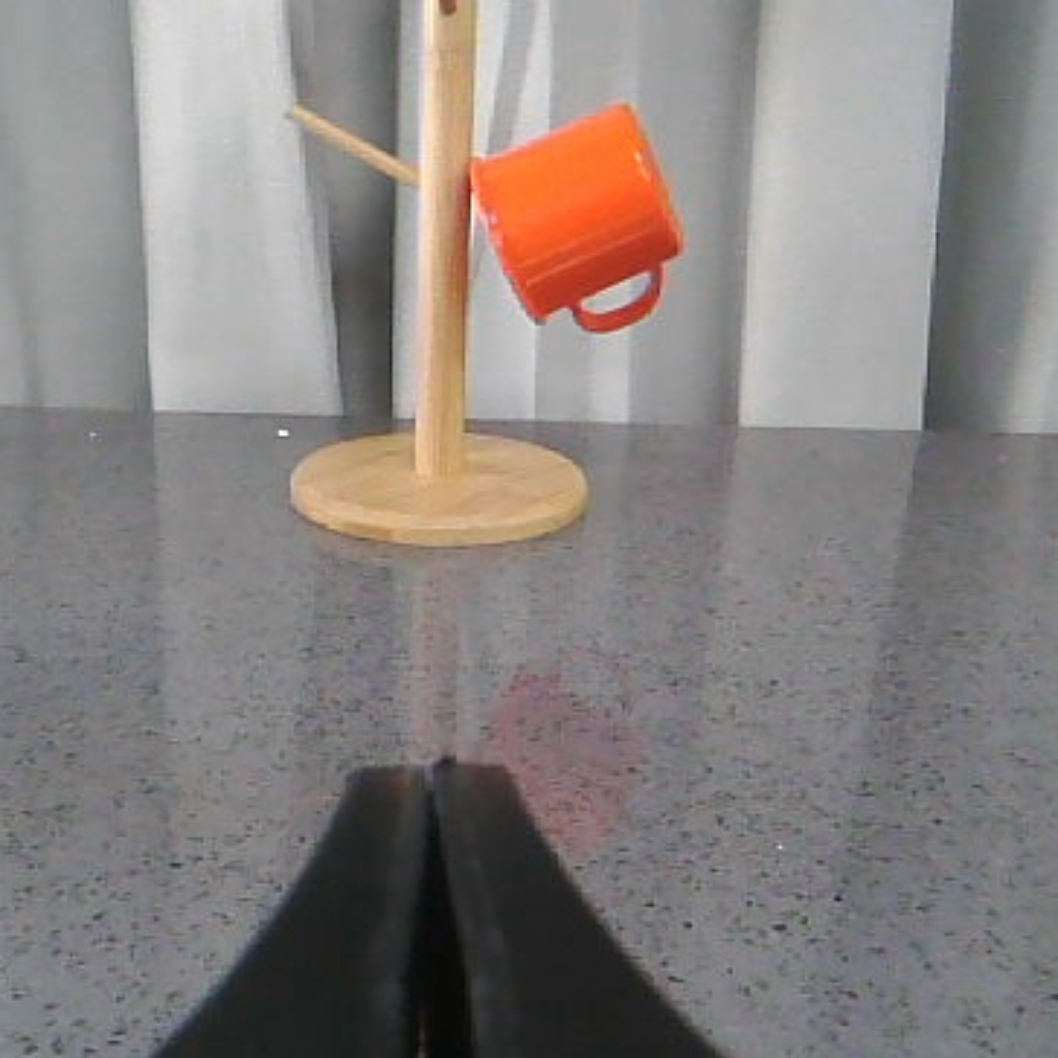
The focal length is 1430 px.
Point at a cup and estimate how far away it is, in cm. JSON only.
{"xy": [579, 210], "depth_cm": 55.6}
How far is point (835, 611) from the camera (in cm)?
51.9
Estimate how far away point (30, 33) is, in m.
0.739
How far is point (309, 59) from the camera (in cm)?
72.5
